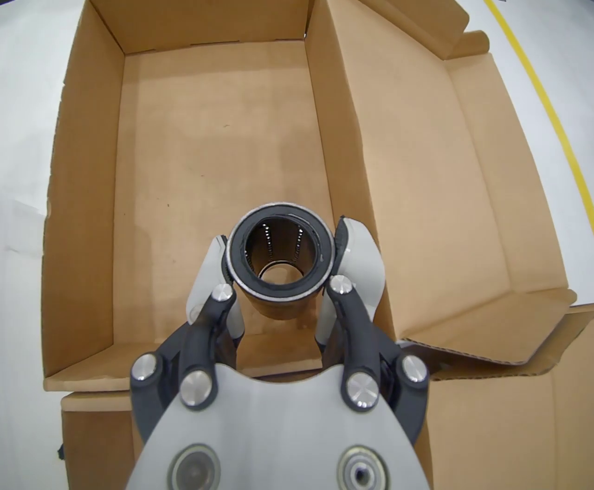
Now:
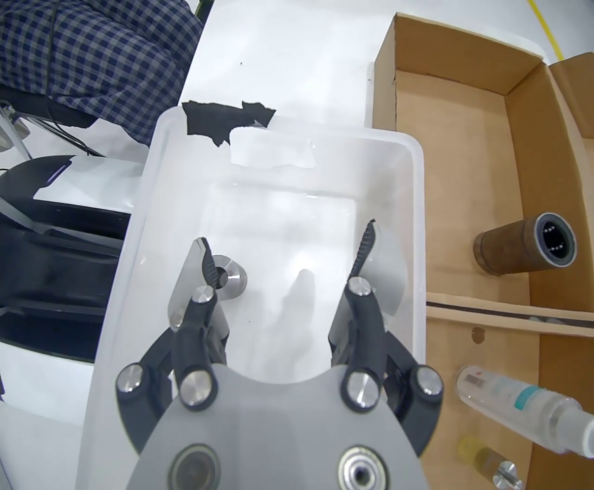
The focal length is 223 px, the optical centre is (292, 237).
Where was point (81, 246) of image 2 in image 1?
out of view
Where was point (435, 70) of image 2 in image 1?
[194, 36]
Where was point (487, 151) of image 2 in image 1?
[275, 123]
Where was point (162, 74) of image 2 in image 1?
out of view
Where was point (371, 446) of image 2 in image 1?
on the gripper
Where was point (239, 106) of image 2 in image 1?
out of view
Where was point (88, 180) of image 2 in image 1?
out of view
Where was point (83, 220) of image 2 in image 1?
out of view
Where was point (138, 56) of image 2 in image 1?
out of view
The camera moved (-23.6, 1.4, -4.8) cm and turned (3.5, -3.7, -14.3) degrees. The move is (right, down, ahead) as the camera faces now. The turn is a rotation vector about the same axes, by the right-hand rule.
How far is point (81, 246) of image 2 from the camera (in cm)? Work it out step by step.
Same point in image 1: out of view, so can't triangulate
Depth by eye ≈ 50.8 cm
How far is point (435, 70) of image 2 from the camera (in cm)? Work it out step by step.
Same point in image 1: (194, 36)
Lens distortion: too large to triangulate
Depth by eye ≈ 29.1 cm
